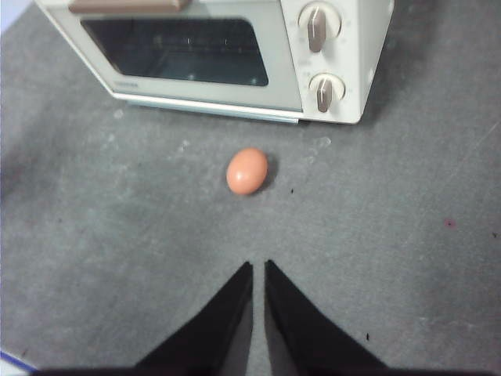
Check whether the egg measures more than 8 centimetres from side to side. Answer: No.
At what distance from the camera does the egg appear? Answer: Roughly 38.6 centimetres.
